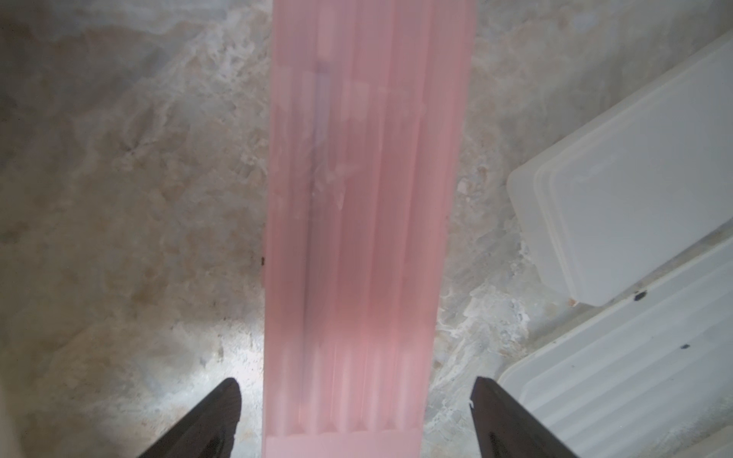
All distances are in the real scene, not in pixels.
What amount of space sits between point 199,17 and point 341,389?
168mm

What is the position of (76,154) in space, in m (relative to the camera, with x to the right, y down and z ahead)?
(-0.112, -0.032, 0.102)

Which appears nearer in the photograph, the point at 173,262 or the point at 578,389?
the point at 173,262

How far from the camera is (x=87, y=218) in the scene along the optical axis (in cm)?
10.6

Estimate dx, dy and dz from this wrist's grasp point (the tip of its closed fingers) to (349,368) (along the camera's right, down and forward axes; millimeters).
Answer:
(-4, 12, 39)

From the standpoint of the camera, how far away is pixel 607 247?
12.8cm

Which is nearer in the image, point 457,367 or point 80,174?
point 80,174

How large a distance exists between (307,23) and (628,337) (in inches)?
9.60

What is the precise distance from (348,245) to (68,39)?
5.14 inches

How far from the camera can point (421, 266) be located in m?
0.132

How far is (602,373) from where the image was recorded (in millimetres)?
161

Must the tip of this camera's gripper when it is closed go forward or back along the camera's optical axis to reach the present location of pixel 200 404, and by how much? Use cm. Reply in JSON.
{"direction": "back", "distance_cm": 1.8}

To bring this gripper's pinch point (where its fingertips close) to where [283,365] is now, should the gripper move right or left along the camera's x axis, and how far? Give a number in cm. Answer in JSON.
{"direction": "left", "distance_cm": 3.7}

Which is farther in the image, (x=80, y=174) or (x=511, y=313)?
(x=511, y=313)

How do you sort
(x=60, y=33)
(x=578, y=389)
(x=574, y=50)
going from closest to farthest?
(x=60, y=33) → (x=574, y=50) → (x=578, y=389)

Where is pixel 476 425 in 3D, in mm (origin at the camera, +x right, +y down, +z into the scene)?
(42, 61, 90)

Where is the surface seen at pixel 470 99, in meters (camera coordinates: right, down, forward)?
(0.055, -0.063, 0.123)

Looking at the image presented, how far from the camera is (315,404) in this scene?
13.4cm

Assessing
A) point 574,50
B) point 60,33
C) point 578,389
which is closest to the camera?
point 60,33

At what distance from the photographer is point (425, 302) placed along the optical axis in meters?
0.135

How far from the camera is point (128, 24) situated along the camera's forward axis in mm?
99

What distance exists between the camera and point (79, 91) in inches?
3.92

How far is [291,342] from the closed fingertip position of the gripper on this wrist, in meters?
0.046

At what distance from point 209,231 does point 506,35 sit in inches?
6.38

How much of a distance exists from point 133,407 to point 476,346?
0.175 metres

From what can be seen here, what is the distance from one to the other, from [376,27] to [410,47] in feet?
0.056

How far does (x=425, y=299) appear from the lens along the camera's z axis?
13.5 centimetres
